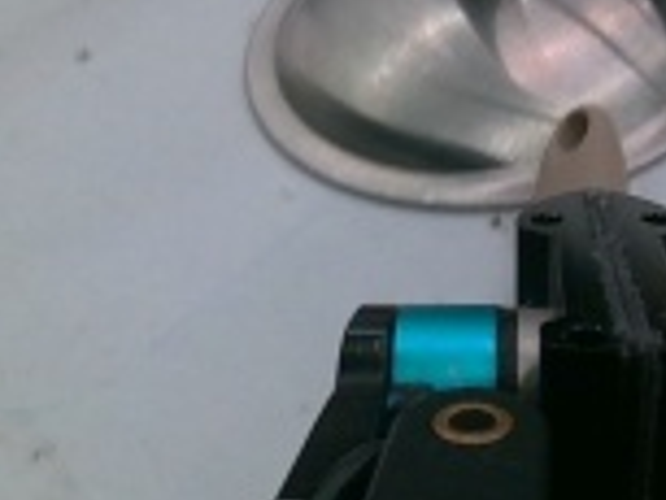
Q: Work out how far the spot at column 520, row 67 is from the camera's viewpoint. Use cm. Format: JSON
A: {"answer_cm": 26.0}
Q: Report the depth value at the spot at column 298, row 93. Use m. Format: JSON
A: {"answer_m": 0.276}
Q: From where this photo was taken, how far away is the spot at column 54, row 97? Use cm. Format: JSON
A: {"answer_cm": 30.5}
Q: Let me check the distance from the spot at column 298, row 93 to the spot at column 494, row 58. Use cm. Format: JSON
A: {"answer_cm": 5.7}
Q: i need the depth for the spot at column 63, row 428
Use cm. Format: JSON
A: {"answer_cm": 22.2}
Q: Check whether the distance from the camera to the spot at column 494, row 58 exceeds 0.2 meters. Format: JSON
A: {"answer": true}
